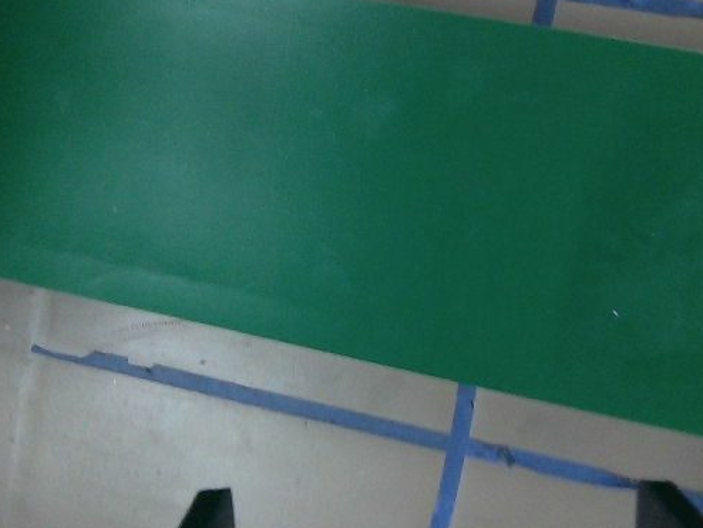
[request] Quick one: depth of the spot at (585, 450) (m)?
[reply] 0.336
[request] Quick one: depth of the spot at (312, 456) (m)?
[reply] 0.364
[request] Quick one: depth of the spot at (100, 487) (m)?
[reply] 0.390
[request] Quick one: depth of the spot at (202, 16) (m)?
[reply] 0.292
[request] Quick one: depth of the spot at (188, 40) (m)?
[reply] 0.294
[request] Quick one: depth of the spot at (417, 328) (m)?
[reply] 0.279
